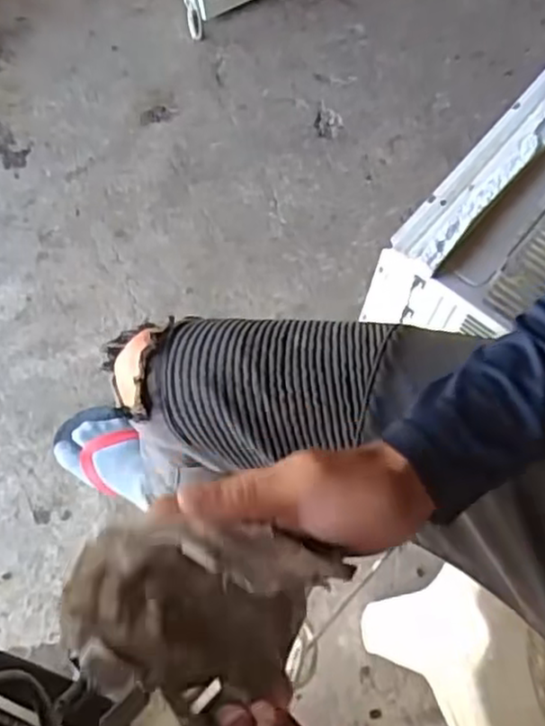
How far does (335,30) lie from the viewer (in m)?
1.36

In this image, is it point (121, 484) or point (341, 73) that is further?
point (341, 73)

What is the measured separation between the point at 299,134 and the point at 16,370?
2.120ft

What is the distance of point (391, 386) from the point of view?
0.52 m

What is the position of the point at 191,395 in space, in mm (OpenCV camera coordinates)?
(-62, 23, 537)

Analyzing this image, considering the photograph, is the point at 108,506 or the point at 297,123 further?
the point at 297,123

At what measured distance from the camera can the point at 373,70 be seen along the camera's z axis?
1307 millimetres

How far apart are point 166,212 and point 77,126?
26.6 cm

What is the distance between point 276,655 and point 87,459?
0.67m

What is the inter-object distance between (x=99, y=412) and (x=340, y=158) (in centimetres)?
61.7

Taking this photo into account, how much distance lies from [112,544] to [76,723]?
0.704 feet

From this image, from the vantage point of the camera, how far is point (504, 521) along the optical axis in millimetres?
488

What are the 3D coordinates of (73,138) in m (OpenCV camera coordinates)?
(-0.376, -0.425, 1.283)

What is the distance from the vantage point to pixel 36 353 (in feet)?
3.75

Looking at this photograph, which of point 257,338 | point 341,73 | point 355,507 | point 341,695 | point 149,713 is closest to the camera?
point 149,713

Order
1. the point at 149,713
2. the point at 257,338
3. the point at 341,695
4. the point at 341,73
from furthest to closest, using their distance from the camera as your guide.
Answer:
1. the point at 341,73
2. the point at 341,695
3. the point at 257,338
4. the point at 149,713

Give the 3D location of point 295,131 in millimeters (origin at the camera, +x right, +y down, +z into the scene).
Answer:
(43, -432, 1268)

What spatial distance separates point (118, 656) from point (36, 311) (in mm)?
861

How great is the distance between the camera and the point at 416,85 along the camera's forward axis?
130.9cm

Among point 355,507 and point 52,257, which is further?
point 52,257

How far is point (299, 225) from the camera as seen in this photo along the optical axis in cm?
119.4

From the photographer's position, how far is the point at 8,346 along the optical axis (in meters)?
1.15

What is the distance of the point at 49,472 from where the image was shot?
1076 mm
